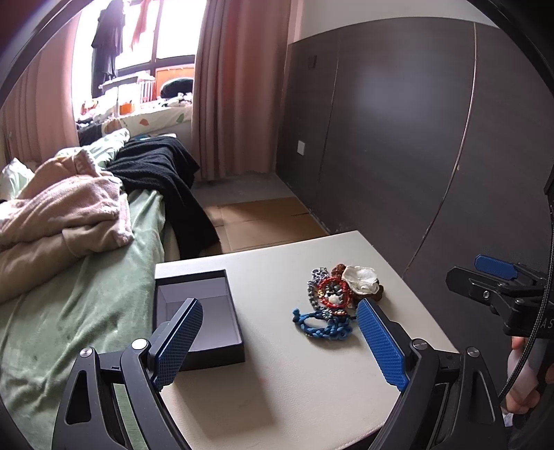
- farther from camera: the point at (x=268, y=182) than the point at (x=295, y=271)? Return JSON.
- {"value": true}
- which is nearer, the point at (x=279, y=117) or the point at (x=396, y=379)
Return JSON.
- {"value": "point at (x=396, y=379)"}
- Does the point at (x=249, y=340) fall at a range of less than 100 millimeters from the camera? Return JSON.
- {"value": false}
